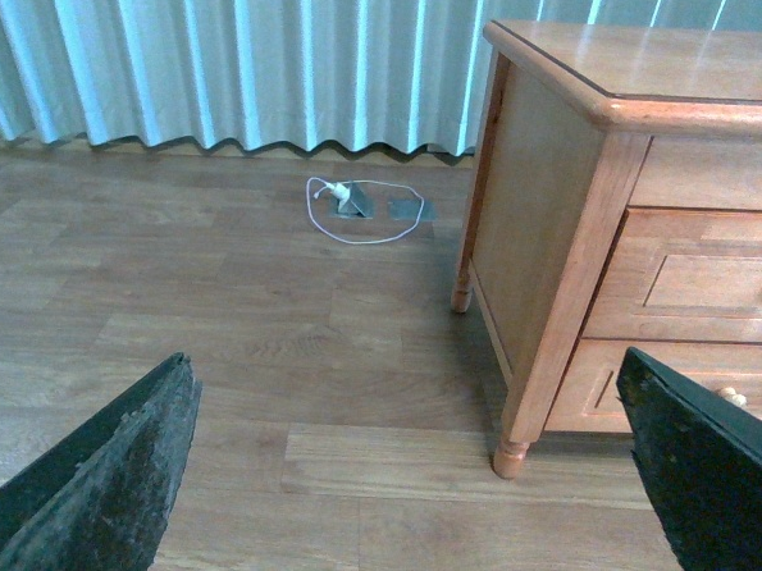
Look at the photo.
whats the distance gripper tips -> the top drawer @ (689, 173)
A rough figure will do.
It's 43 cm.
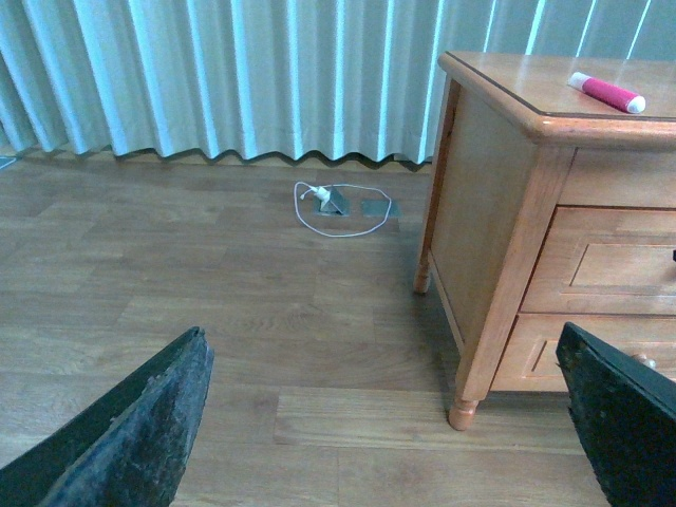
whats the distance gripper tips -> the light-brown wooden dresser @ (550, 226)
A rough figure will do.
It's 42 cm.
